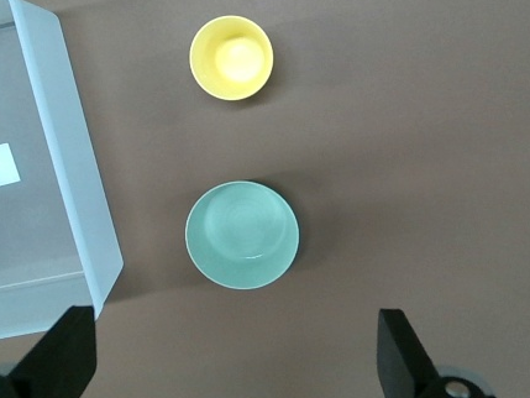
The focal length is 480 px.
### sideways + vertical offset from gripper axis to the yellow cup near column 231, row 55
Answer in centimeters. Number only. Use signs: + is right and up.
-3.1, 11.7

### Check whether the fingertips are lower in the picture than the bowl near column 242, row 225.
Yes

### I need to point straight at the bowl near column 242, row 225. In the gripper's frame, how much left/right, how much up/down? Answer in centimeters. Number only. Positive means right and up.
-2.1, -7.5

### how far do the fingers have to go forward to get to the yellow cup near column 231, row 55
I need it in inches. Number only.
14.2

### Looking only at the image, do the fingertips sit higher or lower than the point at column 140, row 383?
Higher

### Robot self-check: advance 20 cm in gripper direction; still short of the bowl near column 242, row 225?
Yes

